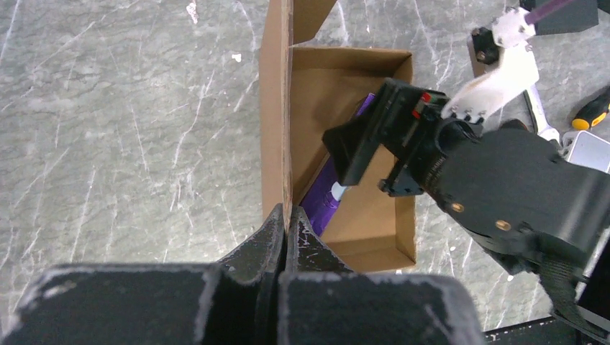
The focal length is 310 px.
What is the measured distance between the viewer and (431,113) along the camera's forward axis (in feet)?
0.77

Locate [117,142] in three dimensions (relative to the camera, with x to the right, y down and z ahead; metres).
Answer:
(-0.230, -0.039, 0.381)

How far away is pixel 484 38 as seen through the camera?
8.72 inches

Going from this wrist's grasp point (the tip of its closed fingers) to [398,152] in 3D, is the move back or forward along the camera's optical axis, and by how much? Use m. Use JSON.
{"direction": "forward", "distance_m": 0.117}

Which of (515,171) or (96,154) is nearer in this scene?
(515,171)

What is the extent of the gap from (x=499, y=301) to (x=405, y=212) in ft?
0.72

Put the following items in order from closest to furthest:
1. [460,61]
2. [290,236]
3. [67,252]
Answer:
[290,236] → [67,252] → [460,61]

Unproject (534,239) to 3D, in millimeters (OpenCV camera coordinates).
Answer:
(114, 32, 152)

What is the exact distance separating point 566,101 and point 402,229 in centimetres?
32.9

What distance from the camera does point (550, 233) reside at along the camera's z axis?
135 millimetres

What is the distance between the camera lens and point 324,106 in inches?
16.20

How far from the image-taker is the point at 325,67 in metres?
0.41

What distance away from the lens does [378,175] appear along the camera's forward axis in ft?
1.40

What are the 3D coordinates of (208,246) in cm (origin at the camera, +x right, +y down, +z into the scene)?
(-12.3, 9.3, 39.9)

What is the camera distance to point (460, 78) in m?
0.44

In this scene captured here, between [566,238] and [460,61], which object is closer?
[566,238]

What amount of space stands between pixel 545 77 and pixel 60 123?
66.9 cm

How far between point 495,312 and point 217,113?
1.614 ft

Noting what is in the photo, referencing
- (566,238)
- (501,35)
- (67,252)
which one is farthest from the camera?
(67,252)

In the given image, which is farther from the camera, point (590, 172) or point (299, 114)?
point (299, 114)

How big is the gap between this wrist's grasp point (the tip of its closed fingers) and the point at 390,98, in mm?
131

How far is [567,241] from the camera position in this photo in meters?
0.13

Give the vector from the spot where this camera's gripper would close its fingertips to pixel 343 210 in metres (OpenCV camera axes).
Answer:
(0.059, 0.032, 0.273)

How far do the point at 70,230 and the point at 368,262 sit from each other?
1.223ft

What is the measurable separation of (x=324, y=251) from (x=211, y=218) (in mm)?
337

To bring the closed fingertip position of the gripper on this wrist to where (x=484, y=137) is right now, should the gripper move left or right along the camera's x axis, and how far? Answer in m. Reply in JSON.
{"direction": "right", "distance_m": 0.103}

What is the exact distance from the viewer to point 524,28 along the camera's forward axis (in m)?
0.21
